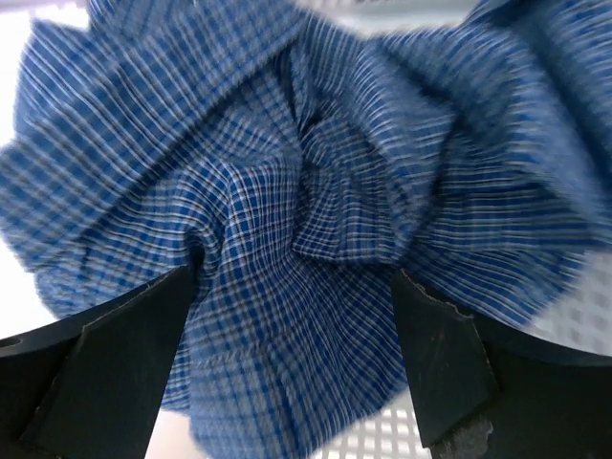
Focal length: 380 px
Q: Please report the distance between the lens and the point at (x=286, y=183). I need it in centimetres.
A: 18.6 cm
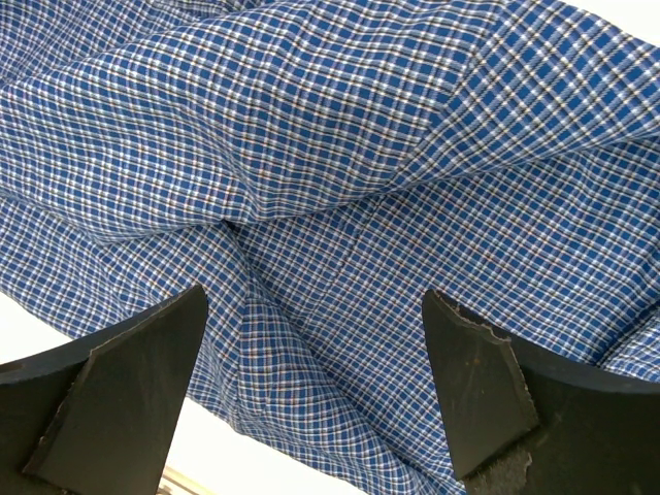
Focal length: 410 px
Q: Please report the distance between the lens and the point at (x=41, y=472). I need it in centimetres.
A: 6.9 cm
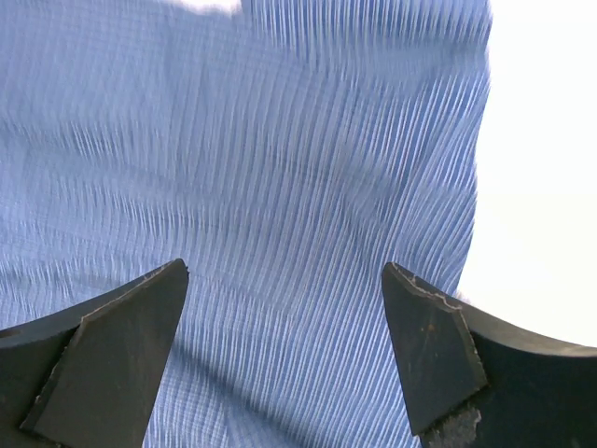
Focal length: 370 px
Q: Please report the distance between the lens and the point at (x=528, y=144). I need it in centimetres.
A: 29.3 cm
